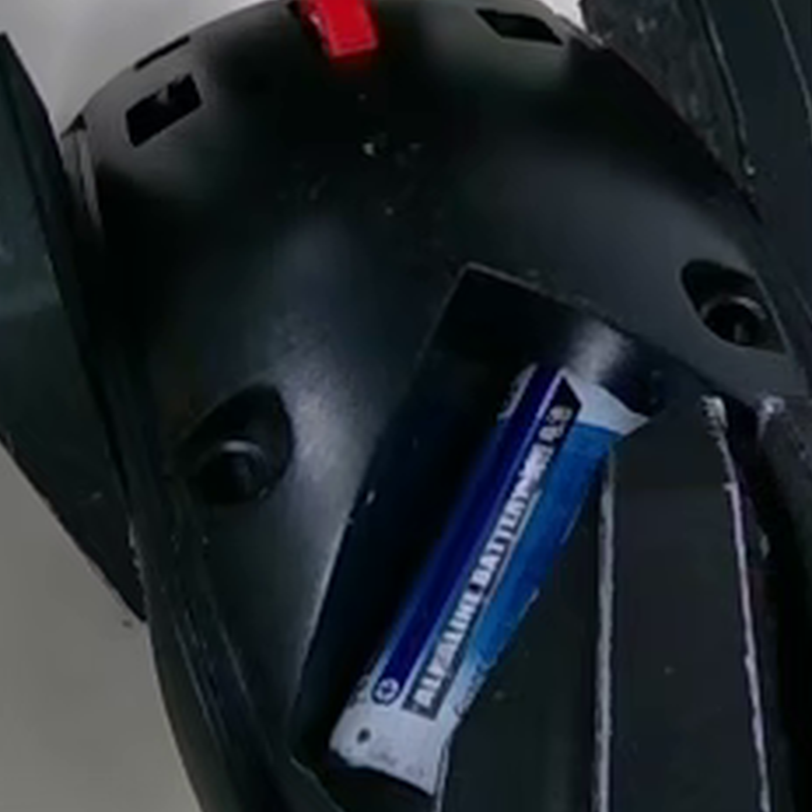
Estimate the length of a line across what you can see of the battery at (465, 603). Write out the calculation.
Real span ≈ 3.2 cm
Opposite edges: (374, 767), (587, 385)
Apparent span = √((587 − 374)² + (767 − 385)²) = 437 px
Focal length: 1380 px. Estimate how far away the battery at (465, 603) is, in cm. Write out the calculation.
Distance = focal length × real span / apparent span = 1380 × 3.2 / 437 = 10.1 cm
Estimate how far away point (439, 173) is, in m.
0.114
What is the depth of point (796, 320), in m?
0.120
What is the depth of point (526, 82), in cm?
12.4
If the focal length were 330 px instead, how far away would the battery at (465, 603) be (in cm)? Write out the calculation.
Distance = focal length × real span / apparent span = 330 × 3.2 / 437 = 2.4 cm
